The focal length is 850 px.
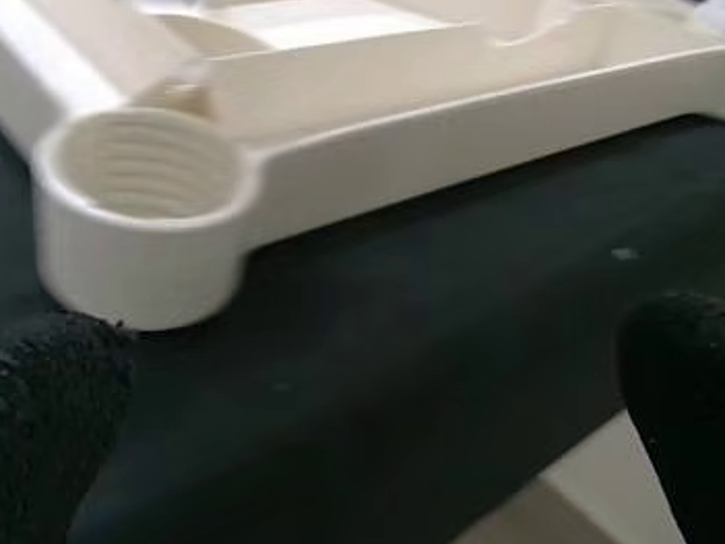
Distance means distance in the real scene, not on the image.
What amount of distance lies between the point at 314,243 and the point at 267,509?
98mm

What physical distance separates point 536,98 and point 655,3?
0.201 m

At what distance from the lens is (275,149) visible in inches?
9.49

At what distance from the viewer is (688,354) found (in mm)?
91

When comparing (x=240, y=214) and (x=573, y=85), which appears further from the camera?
(x=573, y=85)

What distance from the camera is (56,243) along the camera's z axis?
0.725 feet

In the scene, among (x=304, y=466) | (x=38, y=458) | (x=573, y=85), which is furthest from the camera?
(x=573, y=85)

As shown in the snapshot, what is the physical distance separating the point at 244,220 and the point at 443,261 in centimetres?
8.8

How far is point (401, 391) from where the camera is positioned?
242 millimetres

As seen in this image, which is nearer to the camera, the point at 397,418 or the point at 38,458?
the point at 38,458

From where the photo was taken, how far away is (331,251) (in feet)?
0.908

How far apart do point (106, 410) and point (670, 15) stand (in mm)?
445

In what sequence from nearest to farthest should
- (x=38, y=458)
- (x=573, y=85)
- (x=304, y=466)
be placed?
(x=38, y=458) < (x=304, y=466) < (x=573, y=85)

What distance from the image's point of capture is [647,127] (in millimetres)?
429

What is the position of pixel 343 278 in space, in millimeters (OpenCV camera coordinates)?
(-6, 2, 268)

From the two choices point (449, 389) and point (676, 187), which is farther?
point (676, 187)

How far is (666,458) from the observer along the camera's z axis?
0.307 ft

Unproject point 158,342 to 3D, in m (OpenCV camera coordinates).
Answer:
(-0.057, 0.020, 0.229)

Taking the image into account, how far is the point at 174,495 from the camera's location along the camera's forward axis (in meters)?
0.195

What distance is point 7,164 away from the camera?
0.918 feet

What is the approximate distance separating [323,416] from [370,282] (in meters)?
0.059

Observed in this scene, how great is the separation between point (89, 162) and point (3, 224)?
1.75 inches

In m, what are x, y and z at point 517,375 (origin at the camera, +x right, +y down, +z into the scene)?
(0.051, 0.035, 0.284)
